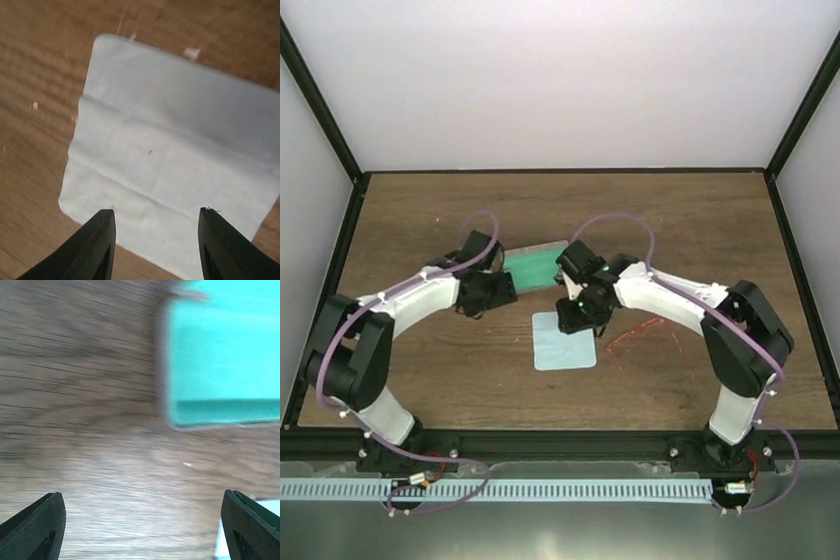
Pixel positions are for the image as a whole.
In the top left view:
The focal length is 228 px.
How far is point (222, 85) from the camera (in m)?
0.124
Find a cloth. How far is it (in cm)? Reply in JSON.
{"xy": [189, 152], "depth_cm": 13.9}
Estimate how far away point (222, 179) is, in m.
0.137
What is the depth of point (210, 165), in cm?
13.7
